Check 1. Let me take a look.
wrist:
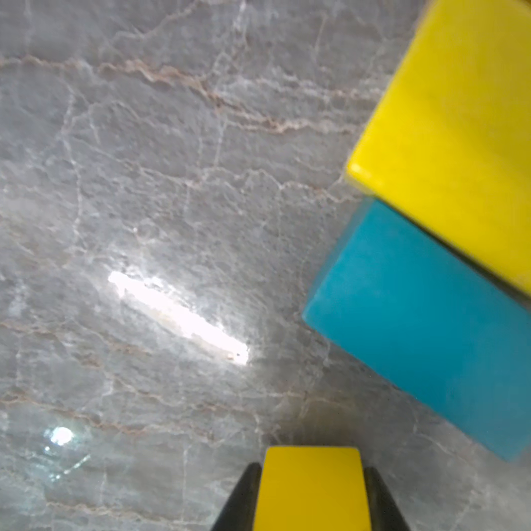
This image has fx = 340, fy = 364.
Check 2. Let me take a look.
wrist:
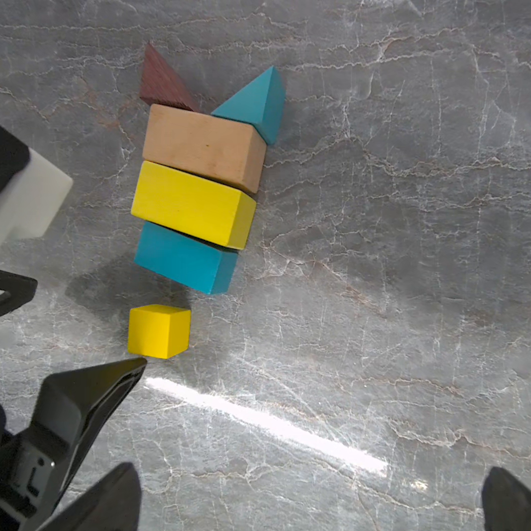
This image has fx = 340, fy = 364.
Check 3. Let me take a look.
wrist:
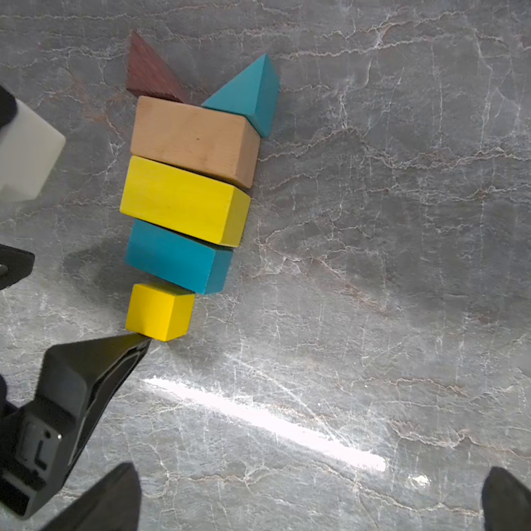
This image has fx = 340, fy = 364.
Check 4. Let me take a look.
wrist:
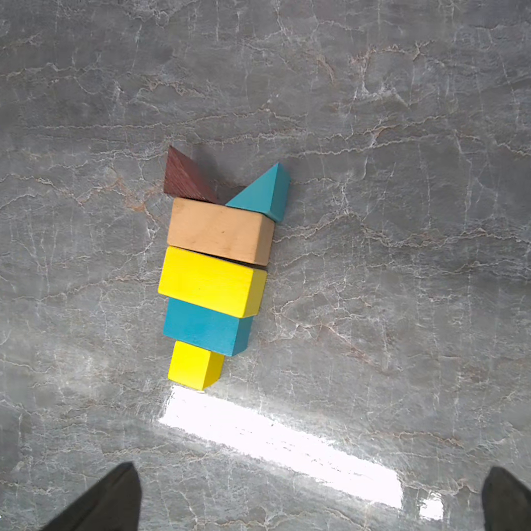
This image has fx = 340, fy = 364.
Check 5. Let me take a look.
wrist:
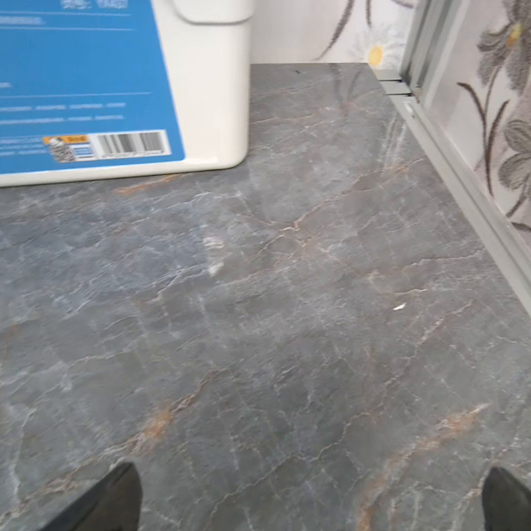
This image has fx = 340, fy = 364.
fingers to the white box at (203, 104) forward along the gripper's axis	18.6 centimetres
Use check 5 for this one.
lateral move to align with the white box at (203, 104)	left 6.9 centimetres
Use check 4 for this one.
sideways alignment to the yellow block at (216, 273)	left 5.8 centimetres
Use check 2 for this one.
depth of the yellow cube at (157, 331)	19.9 centimetres
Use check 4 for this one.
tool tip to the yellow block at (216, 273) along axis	13.3 centimetres
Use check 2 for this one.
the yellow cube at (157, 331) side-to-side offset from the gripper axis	left 9.0 centimetres
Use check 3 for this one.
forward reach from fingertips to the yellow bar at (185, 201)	11.8 centimetres
